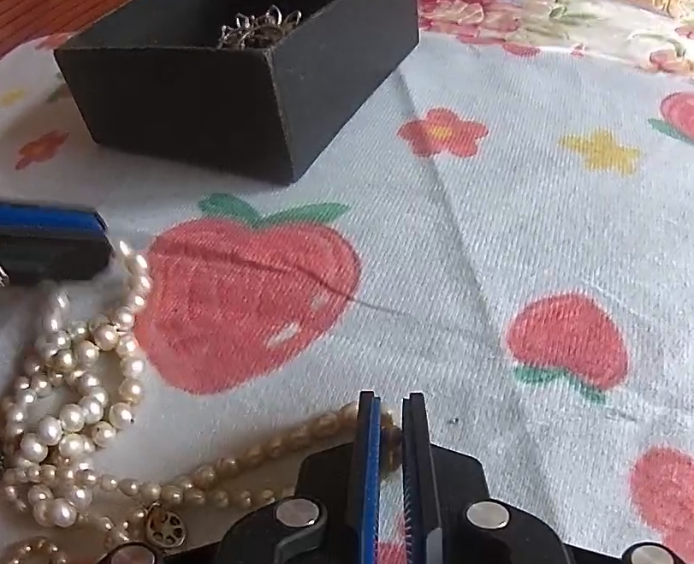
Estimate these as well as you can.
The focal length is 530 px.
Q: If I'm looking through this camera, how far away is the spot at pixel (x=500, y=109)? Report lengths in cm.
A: 21.5cm, roughly.
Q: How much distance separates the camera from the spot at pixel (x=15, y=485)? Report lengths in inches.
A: I'd estimate 5.0in.
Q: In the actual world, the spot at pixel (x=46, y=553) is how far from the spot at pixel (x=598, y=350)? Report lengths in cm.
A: It's about 16.4cm.
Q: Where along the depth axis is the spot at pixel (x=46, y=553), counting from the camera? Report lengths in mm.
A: I'd estimate 112mm.
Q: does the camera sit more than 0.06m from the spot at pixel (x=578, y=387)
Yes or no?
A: Yes.
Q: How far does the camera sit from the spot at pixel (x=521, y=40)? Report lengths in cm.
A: I'd say 83.8cm.
